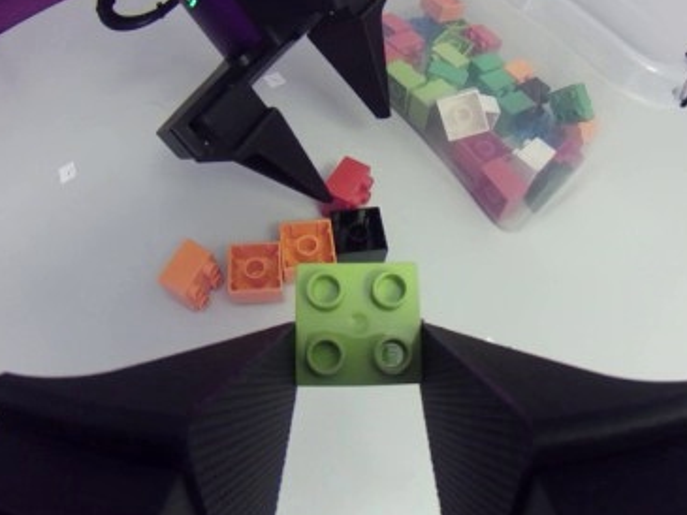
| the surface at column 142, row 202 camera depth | 29.0 cm |
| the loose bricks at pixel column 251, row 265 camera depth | 25.1 cm |
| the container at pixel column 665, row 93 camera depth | 12.7 cm |
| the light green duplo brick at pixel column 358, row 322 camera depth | 10.0 cm |
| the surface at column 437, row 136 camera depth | 30.1 cm |
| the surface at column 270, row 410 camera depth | 8.0 cm |
